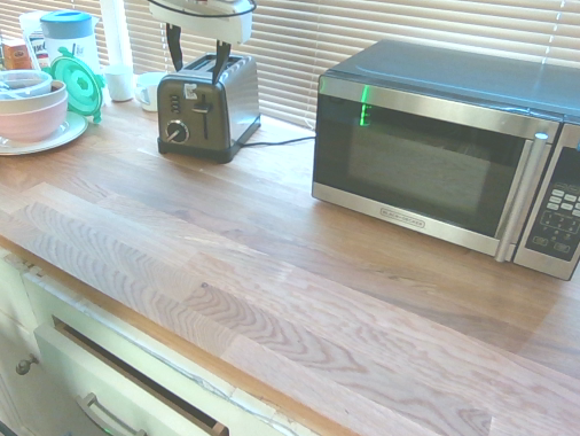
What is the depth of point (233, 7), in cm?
74.9
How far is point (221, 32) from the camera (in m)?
0.80
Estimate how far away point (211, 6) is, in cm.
77.9
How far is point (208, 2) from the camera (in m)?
0.78
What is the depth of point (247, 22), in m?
0.77
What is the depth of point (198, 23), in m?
0.81
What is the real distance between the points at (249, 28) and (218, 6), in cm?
6.3
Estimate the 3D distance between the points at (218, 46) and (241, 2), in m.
0.10
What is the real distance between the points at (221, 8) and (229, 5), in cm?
2.8
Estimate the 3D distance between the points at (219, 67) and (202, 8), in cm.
10.8
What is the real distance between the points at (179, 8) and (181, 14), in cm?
1.0
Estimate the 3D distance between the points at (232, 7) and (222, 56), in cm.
10.4
